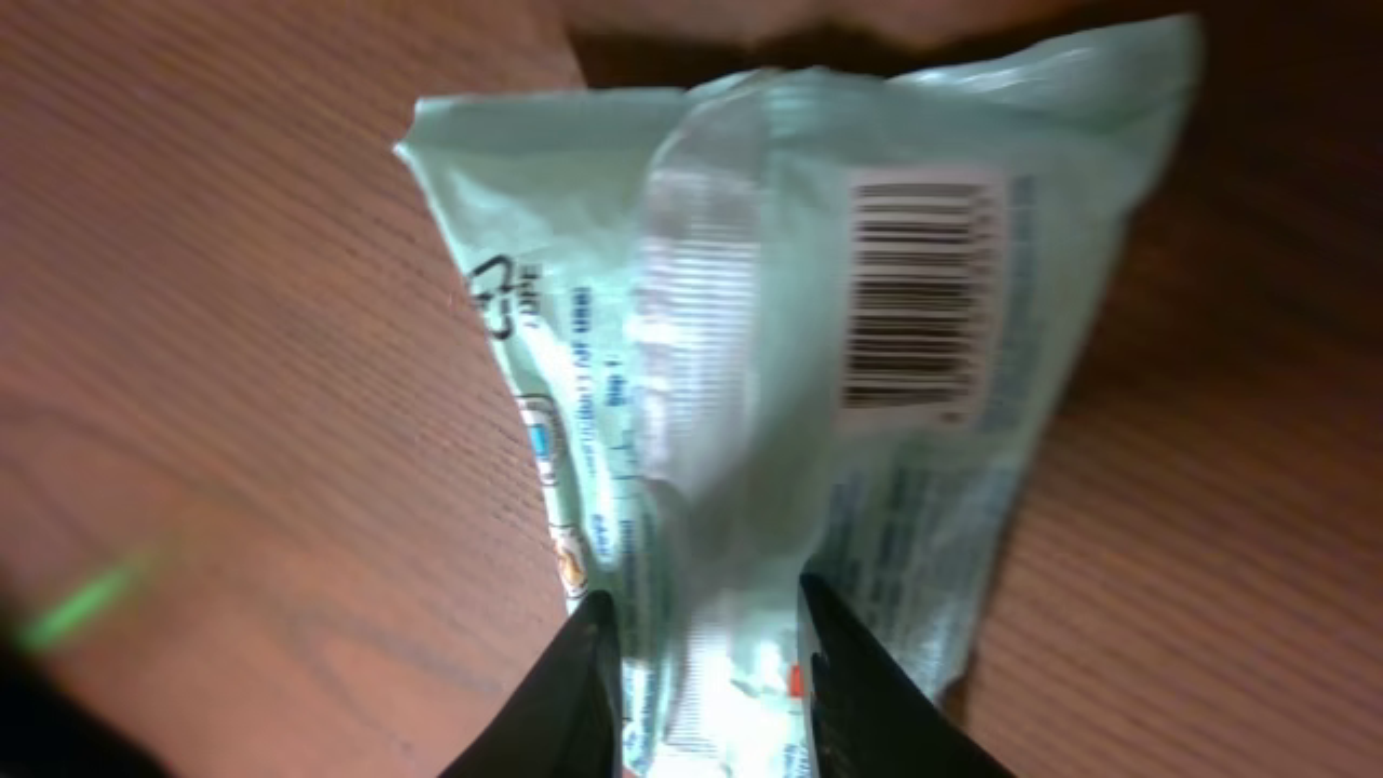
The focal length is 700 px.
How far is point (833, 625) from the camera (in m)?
0.078
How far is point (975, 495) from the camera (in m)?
0.098
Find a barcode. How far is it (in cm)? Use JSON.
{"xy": [930, 212], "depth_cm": 8.0}
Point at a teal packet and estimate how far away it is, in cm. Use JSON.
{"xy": [785, 258], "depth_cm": 8.3}
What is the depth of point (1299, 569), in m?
0.094
